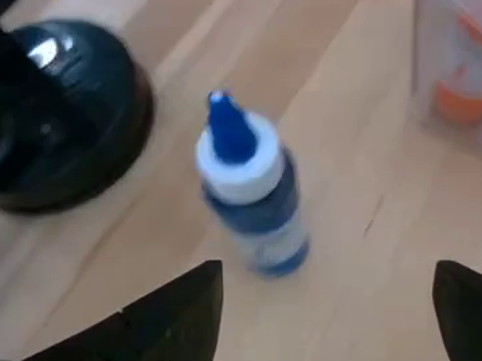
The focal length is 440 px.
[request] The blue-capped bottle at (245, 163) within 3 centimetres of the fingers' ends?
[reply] no
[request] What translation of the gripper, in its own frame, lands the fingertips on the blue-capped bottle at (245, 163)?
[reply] left by 2.1 centimetres, up by 2.2 centimetres, forward by 3.6 centimetres
